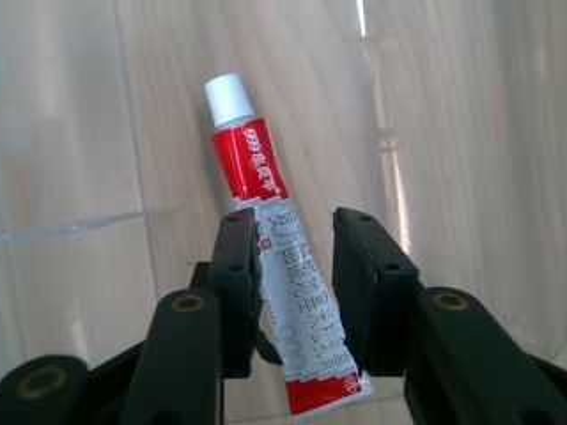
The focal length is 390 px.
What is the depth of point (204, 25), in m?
0.152
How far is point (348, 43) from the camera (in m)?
0.153
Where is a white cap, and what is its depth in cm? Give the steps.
Location: (231, 108)
Endpoints: (220, 76), (234, 120)
Size in pixels = √((234 - 220)² + (120 - 76)²) = 46 px
True size ≈ 1.7 cm
Depth = focal length × true size / size in pixels = 390 × 1.7 / 46 = 14.4 cm
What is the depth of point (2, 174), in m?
0.153
